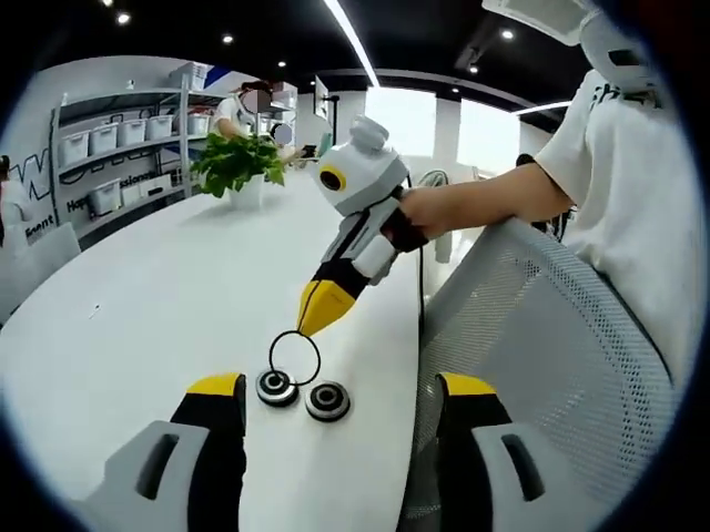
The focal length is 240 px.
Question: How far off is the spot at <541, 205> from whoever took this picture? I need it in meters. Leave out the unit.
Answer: 0.22

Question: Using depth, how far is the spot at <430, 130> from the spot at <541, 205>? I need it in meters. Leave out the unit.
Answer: 5.81

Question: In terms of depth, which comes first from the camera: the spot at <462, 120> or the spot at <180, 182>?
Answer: spot at <180, 182>

